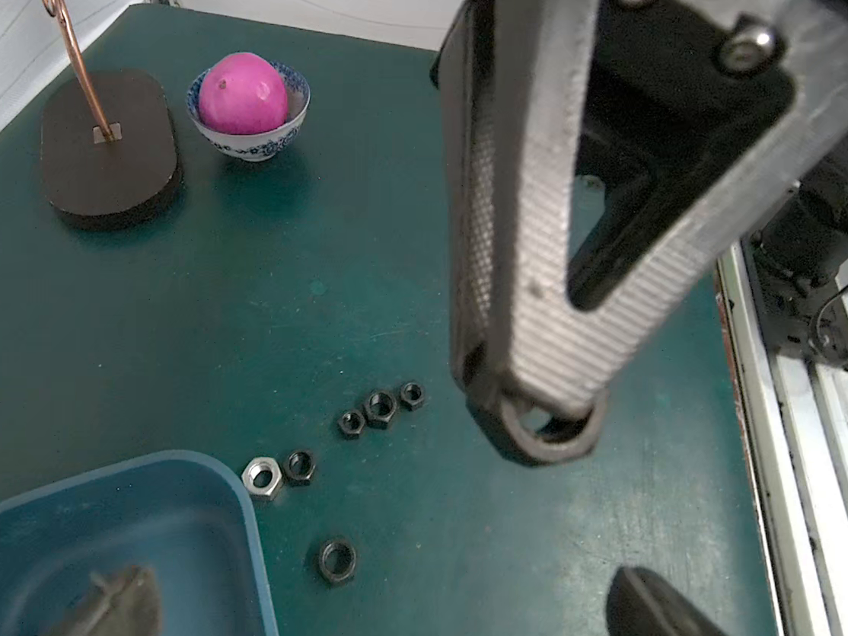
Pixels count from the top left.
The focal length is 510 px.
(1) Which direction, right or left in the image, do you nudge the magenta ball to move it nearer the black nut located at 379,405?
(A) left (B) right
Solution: B
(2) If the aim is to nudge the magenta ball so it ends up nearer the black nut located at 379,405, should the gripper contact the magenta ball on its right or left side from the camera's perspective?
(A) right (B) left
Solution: B
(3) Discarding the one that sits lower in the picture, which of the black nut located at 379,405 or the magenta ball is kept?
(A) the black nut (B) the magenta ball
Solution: B
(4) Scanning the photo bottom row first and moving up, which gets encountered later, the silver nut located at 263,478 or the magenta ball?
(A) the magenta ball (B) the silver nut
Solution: A
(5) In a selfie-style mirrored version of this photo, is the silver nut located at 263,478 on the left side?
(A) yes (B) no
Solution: B
